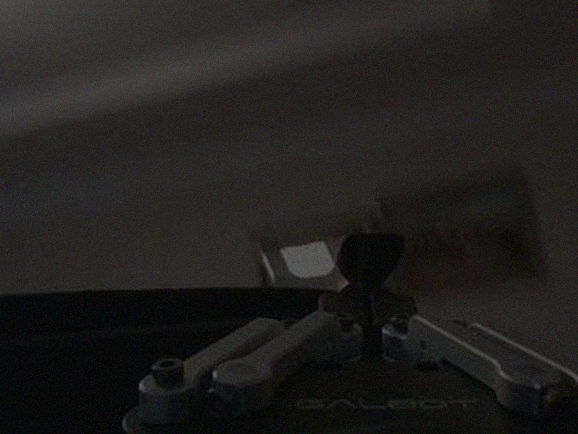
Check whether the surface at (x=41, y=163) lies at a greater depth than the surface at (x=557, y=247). Yes.
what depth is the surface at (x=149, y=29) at 2.73 m.
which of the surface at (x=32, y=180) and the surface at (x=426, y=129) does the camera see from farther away The surface at (x=32, y=180).
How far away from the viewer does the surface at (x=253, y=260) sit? 3.84 m.
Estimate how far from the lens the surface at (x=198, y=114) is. 3.43 m.
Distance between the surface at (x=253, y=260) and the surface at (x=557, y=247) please 1.66 m.
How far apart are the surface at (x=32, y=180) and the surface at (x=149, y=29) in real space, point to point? 1.88 m.
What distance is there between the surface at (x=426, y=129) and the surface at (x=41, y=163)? 2.23 m.
